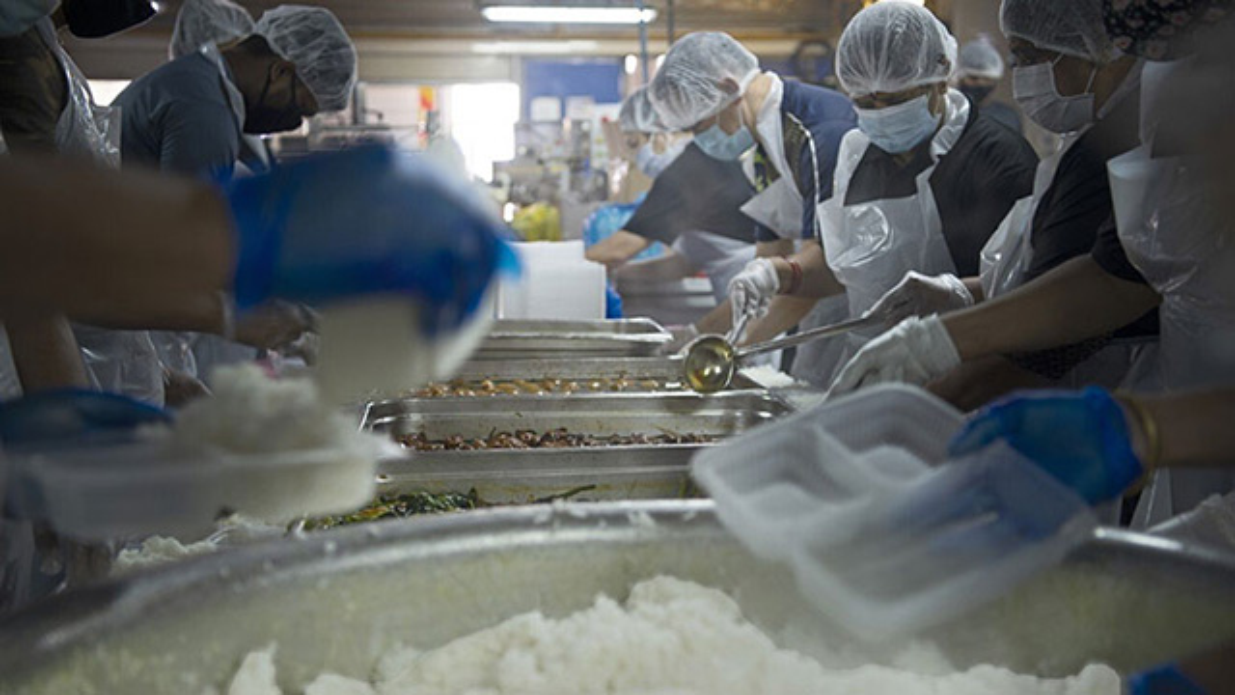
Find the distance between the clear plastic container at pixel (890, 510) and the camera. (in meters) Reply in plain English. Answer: I'd say 0.89m.
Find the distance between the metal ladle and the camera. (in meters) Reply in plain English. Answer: I'd say 1.91m.
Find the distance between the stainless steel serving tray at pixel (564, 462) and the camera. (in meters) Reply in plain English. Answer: I'd say 1.49m.
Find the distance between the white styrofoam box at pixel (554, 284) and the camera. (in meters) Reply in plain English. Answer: I'd say 2.67m.
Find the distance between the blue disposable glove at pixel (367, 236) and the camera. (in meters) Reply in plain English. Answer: I'd say 0.86m.
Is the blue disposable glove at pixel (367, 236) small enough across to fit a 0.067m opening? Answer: no
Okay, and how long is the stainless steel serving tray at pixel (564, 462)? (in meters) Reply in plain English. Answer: Roughly 0.48m at its longest.
